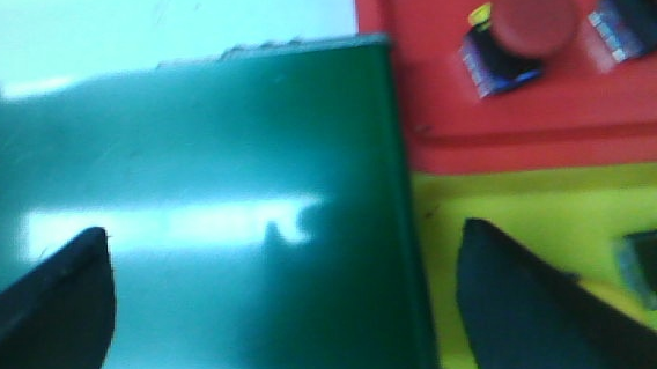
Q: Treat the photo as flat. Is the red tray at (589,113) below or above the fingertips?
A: above
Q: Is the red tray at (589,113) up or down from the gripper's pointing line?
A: down
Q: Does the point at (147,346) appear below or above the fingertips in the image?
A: below
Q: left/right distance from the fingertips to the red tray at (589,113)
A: right: 16.2 centimeters
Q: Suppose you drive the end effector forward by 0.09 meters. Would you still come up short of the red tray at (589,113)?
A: yes
